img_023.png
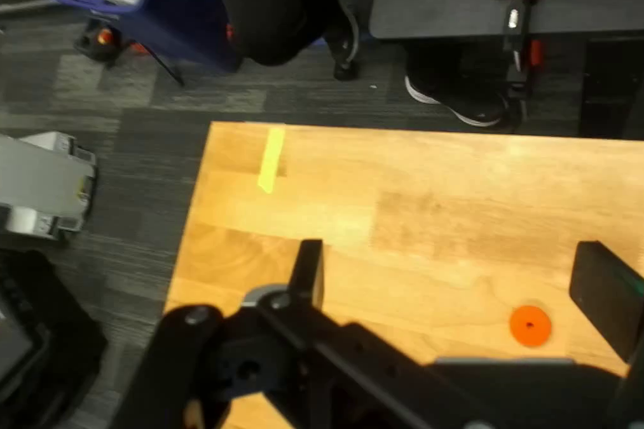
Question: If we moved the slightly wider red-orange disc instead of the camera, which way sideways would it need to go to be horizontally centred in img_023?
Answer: left

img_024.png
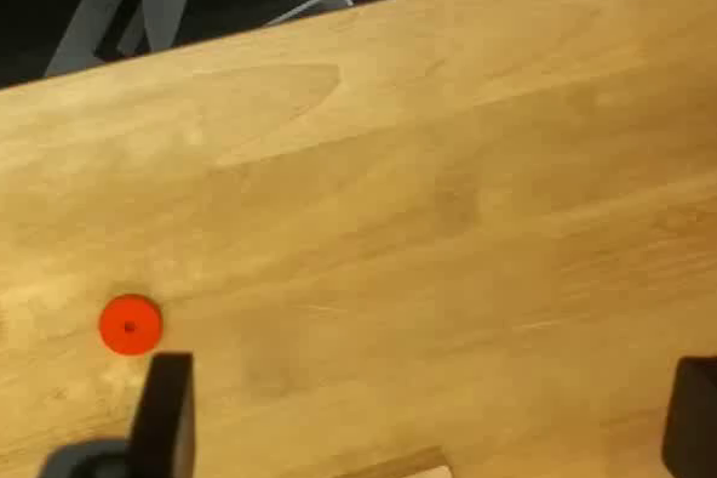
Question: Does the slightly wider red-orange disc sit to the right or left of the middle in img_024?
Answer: left

